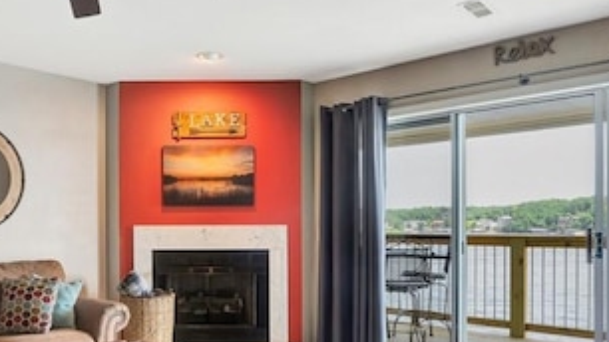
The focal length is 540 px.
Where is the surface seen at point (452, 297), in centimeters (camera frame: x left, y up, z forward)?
(-102, -92, 404)

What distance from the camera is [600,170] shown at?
12.1ft

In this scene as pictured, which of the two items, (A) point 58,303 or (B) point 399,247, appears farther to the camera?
(B) point 399,247

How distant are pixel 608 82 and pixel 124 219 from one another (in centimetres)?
343

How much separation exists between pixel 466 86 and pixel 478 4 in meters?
0.84

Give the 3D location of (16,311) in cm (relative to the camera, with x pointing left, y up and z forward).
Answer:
(187, -90, 318)

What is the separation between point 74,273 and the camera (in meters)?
4.19

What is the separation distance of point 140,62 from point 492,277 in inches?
134

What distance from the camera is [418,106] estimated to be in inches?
167

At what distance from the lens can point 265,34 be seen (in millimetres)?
3551

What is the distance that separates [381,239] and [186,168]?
1650 mm

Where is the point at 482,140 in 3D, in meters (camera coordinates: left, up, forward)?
(-1.23, 0.19, 4.24)

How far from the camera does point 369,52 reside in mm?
4058

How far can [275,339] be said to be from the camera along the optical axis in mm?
4383

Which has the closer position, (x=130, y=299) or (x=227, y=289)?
(x=130, y=299)

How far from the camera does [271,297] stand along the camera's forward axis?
4.42m

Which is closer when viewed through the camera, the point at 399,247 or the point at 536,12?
the point at 536,12

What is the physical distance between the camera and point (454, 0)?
3.20 m

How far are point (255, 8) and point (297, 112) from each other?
5.17 ft

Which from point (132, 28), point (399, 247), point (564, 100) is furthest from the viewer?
point (399, 247)

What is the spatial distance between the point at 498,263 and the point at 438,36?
6.91ft

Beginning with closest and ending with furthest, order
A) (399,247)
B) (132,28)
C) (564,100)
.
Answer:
(132,28) < (564,100) < (399,247)

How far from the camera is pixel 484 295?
4.95 m
